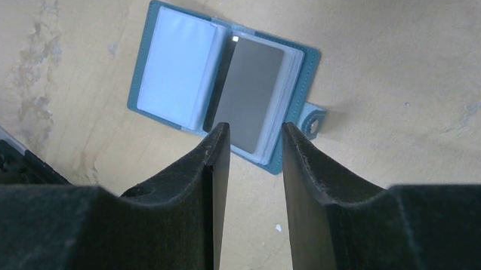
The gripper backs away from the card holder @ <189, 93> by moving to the right.
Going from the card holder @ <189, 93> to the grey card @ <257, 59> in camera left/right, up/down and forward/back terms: 2 inches right, 1 inch up and 1 inch back.
